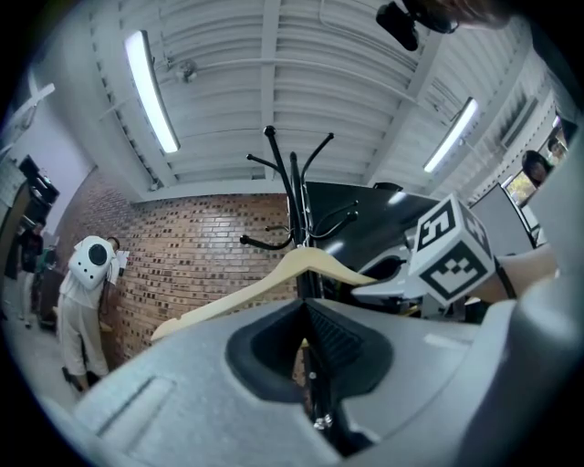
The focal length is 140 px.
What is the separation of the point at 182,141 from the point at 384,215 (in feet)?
6.819

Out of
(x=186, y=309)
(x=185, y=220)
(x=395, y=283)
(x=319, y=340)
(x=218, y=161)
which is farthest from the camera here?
(x=218, y=161)

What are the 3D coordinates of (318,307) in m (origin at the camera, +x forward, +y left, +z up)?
(0.093, -0.016, -0.056)

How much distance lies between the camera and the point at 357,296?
188 mm

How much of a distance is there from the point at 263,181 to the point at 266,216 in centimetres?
53.0

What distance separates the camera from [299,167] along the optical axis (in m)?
1.728

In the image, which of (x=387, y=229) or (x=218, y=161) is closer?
(x=387, y=229)

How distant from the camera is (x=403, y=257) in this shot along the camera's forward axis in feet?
0.524

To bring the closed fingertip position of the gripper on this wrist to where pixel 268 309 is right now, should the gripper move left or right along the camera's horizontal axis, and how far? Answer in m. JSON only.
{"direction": "left", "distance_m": 0.027}

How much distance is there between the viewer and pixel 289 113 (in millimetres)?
1129

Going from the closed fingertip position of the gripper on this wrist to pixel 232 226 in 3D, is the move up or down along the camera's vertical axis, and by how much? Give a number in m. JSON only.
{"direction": "up", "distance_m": 0.106}

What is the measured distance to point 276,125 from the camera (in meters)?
1.232

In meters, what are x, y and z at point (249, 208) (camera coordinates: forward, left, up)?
(1.415, 0.504, 0.252)

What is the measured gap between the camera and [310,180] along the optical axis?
192.4cm

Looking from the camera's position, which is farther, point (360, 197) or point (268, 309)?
point (360, 197)

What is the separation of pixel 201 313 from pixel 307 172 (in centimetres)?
193.0

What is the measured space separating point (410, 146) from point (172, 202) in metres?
3.248

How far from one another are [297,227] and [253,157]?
30.7 cm

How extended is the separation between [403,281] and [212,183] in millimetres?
1953

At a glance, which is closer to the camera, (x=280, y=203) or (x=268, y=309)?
(x=268, y=309)

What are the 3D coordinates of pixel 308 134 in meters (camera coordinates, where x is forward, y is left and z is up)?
(1.345, -0.136, 1.090)

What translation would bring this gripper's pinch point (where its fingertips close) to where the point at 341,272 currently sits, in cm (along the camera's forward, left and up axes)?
(9.8, -6.4, -1.1)

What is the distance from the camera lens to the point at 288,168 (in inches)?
68.09

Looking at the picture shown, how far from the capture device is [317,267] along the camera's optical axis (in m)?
0.210

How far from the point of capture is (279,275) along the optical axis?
0.639ft

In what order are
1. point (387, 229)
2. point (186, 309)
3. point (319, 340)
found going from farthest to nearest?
1. point (186, 309)
2. point (387, 229)
3. point (319, 340)

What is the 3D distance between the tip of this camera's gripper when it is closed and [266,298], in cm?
104.3
